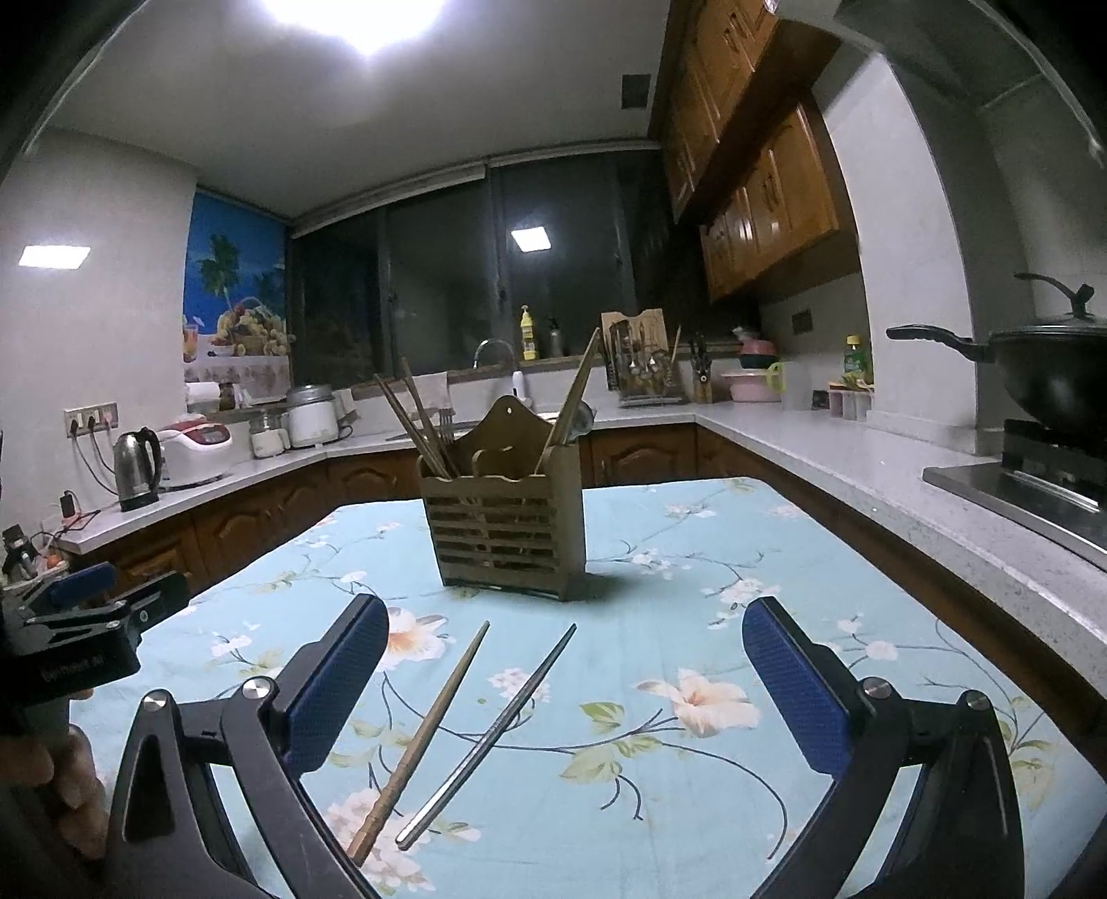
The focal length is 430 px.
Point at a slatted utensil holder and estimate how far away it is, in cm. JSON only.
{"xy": [497, 532], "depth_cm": 38.7}
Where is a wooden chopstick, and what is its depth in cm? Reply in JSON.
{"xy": [378, 816], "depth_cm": 14.7}
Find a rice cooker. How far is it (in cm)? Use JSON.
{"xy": [313, 422], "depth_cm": 176.7}
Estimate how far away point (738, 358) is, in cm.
177.2
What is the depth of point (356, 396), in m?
2.052
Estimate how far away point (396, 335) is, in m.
2.146
